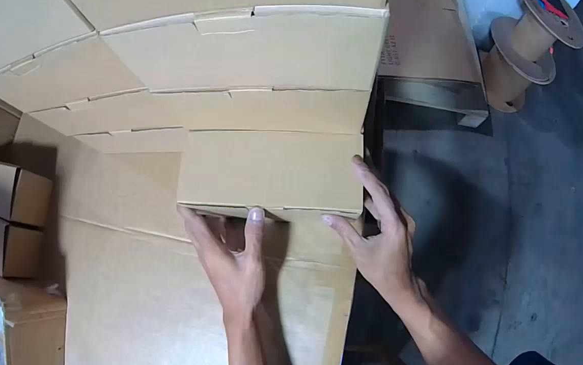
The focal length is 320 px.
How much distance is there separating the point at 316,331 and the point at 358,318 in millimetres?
1035

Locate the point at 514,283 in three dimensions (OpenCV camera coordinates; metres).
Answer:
(1.002, 0.435, 1.090)

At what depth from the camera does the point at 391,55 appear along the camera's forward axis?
3.418 feet

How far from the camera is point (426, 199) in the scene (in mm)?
1201

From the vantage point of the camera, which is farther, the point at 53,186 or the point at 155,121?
the point at 53,186

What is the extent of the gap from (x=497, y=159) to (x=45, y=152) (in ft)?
5.338

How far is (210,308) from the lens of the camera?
0.414 m

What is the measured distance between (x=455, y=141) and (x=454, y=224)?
14.58 inches

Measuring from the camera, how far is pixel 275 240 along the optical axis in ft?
1.416

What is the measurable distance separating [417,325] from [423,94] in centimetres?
98.3

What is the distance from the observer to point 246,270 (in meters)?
0.333

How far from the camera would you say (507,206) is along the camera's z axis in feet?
3.837

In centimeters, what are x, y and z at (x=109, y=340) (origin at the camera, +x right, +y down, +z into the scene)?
(-30.0, 25.4, 40.3)

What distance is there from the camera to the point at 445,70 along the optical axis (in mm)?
1039

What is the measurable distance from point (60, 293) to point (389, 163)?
120.7cm

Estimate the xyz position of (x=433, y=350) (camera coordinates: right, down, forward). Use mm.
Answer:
(174, 202, 316)

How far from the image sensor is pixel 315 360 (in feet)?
1.249

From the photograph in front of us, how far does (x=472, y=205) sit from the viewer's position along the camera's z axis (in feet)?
3.876

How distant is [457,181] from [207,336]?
1193mm
